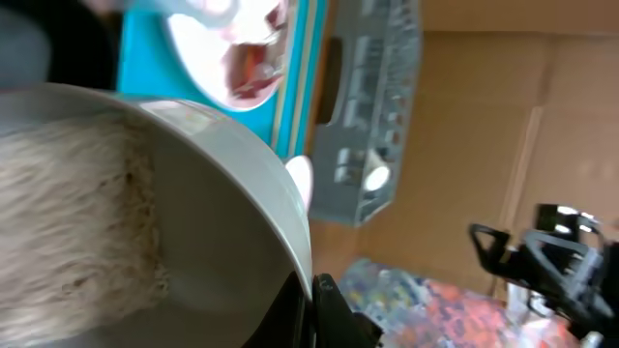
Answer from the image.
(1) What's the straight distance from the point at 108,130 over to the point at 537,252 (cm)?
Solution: 44.7cm
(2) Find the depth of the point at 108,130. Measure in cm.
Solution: 11.2cm
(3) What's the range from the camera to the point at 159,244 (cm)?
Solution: 14.1cm
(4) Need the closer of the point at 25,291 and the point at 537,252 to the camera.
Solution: the point at 25,291
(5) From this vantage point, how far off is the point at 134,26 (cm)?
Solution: 21.5cm
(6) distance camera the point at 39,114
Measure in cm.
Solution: 9.9cm
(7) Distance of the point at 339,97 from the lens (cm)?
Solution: 54.1cm
